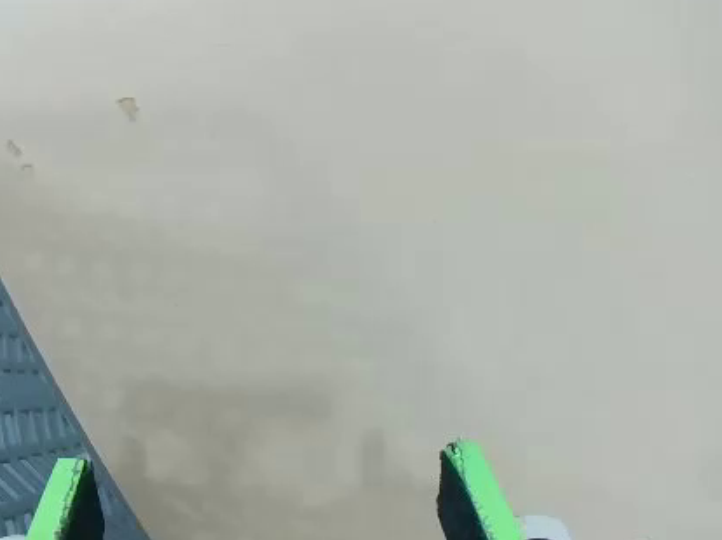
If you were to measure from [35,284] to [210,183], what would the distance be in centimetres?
8.9

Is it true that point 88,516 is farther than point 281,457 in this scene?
No

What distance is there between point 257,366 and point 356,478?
0.196 ft

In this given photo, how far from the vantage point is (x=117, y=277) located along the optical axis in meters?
0.251

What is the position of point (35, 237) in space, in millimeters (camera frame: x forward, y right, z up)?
(253, -142, 15)

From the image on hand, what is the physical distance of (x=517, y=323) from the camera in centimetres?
25.2

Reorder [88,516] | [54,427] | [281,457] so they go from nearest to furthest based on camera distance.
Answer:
[88,516], [54,427], [281,457]

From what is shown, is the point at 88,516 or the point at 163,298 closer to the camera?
the point at 88,516

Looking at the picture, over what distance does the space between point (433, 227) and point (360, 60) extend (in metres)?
0.081

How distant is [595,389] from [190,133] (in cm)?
20.2

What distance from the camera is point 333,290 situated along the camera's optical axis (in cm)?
25.3

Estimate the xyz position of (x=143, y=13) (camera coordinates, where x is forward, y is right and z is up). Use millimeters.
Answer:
(269, -100, 122)

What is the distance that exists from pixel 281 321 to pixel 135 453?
8.2cm

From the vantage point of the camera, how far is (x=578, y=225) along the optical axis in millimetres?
259

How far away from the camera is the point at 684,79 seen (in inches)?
10.68

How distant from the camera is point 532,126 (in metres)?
0.265

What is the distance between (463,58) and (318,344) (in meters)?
0.140

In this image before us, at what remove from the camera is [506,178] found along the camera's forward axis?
0.261 metres

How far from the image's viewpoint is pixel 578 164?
0.263 m

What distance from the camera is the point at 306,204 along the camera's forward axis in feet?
0.844

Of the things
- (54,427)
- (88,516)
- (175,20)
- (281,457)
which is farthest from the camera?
(175,20)

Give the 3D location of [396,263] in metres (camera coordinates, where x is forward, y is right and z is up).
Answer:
(0.255, 0.014, 0.002)
